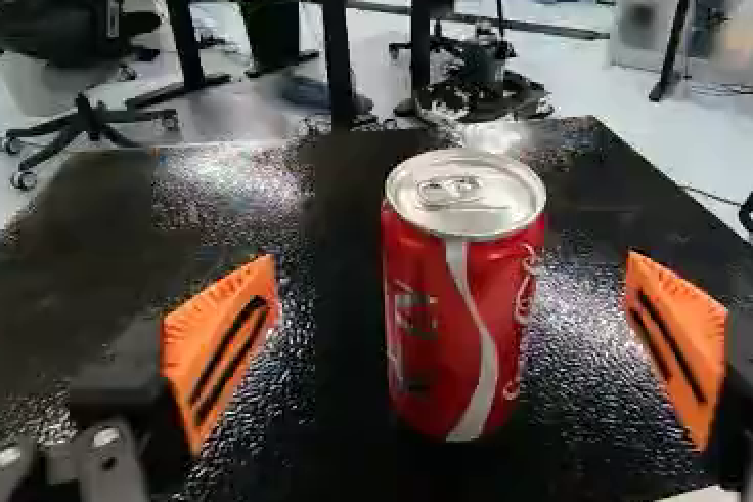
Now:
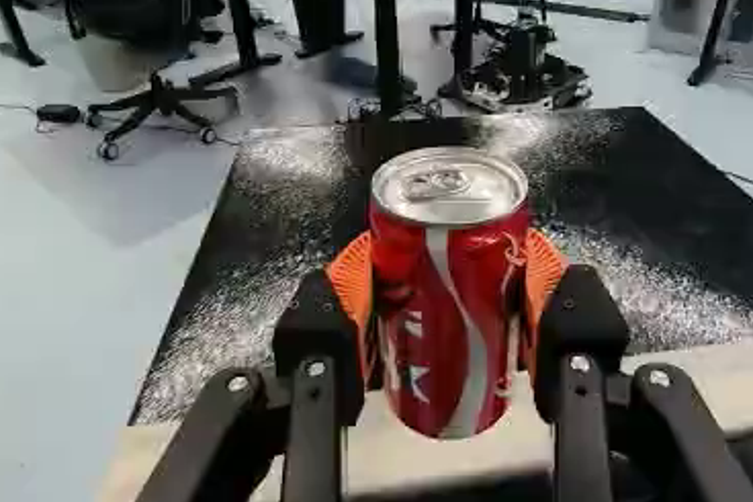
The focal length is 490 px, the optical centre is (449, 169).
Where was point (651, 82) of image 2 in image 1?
[613, 99]
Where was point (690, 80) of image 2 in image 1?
[652, 97]
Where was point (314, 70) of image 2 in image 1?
[264, 90]
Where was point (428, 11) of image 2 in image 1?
[386, 30]
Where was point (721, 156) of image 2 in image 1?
[683, 174]
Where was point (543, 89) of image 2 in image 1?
[503, 106]
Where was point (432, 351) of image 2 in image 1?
moved
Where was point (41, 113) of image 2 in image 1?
out of view
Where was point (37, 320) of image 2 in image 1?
out of view
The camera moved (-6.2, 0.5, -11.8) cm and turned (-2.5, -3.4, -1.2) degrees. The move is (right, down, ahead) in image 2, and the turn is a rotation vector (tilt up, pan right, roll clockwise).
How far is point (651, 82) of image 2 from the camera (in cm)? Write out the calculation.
Match in image 1: (613, 99)
Lens distortion: small
Without the rotation = (613, 99) rotated by (2.5, 3.4, 1.2) degrees = (649, 79)
Shift in y = 79 - 82 = -3 px, too small to triangulate
Depth ≈ 290.1 cm
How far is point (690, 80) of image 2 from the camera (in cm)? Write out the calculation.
Match in image 1: (652, 97)
Lens distortion: small
Without the rotation = (652, 97) rotated by (2.5, 3.4, 1.2) degrees = (690, 77)
Shift in y = 77 - 80 = -3 px, too small to triangulate
Depth ≈ 291.4 cm
